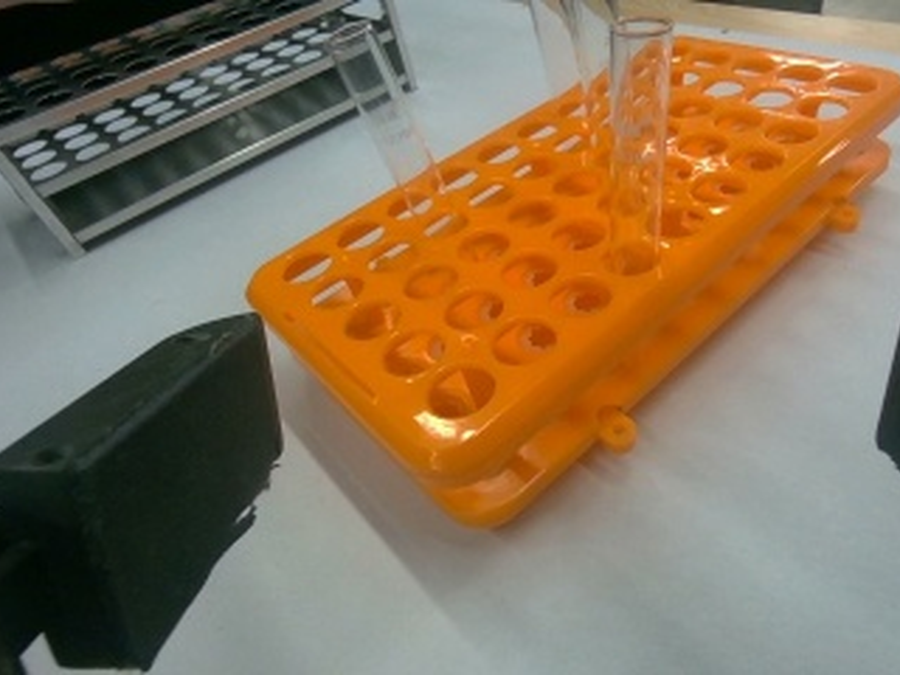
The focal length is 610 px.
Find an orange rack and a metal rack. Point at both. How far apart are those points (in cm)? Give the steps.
Orange rack: at (490, 347), depth ≈ 17.0 cm
Metal rack: at (111, 127), depth ≈ 35.5 cm
Difference in the image plane ≈ 26.6 cm
Depth difference = 35.5 - 17.0 = 18.5 cm
Total distance = √(difference in the image plane² + depth difference²) = √(26.6² + 18.5²) = 32.4 cm
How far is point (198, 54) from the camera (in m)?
0.339
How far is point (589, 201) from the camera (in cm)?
21.3
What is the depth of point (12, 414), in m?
0.256
